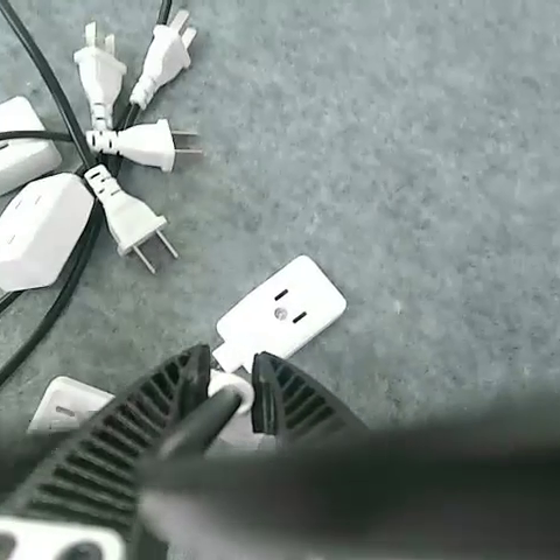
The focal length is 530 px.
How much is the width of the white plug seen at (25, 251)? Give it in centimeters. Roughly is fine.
Around 3 cm across.
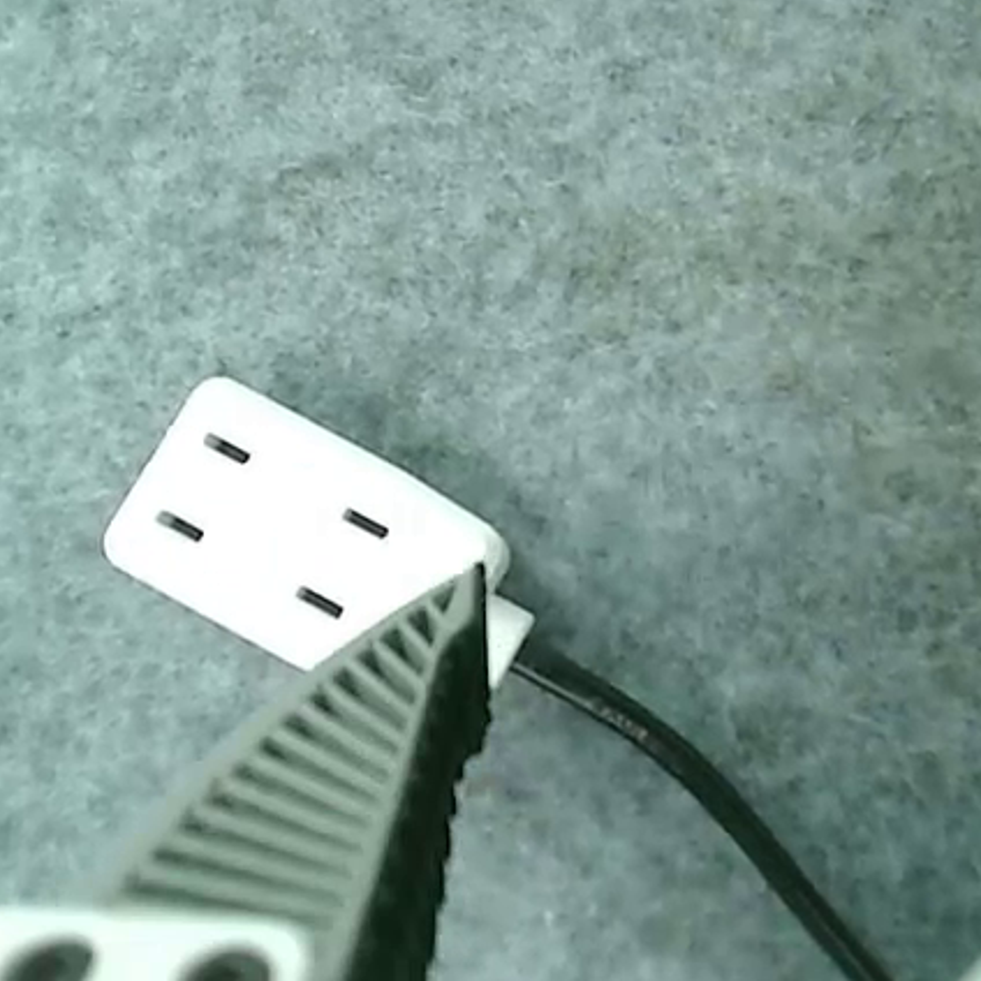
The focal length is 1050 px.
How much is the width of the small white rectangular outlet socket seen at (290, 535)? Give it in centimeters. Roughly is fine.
Around 3 cm across.
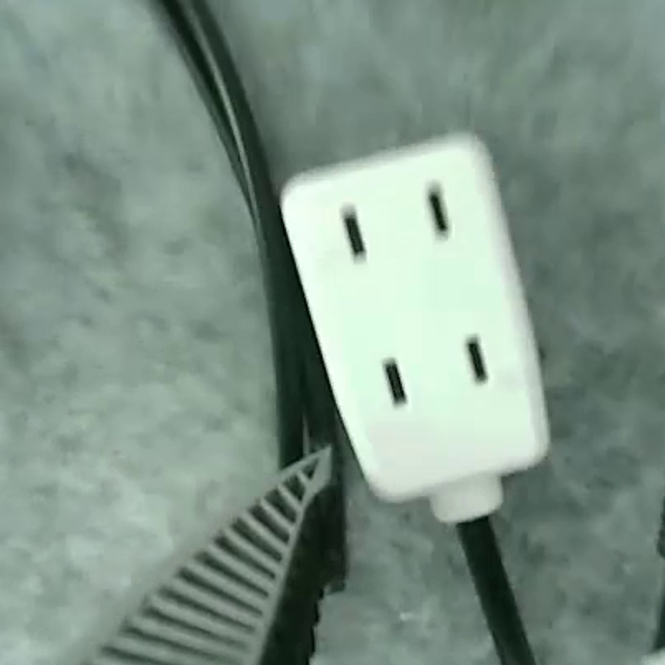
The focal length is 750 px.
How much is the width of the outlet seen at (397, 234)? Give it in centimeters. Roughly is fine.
Around 3 cm across.
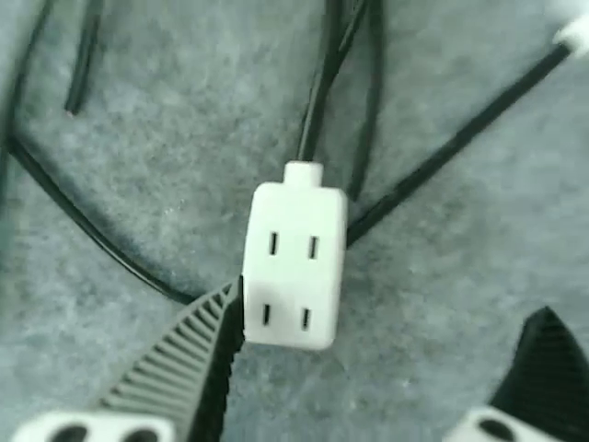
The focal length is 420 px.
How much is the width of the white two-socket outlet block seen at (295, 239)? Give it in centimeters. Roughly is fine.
Around 3 cm across.
